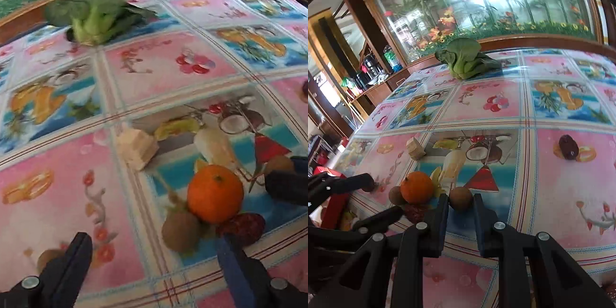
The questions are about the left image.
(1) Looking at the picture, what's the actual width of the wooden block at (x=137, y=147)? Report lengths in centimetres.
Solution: Close to 2.9 cm.
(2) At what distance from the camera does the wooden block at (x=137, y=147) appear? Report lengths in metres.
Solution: Its depth is about 0.151 m.
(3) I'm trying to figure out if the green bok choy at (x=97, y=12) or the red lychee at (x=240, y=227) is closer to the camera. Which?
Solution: I'd say the red lychee.
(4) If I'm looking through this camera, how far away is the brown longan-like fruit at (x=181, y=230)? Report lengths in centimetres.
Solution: The depth is 12.2 cm.
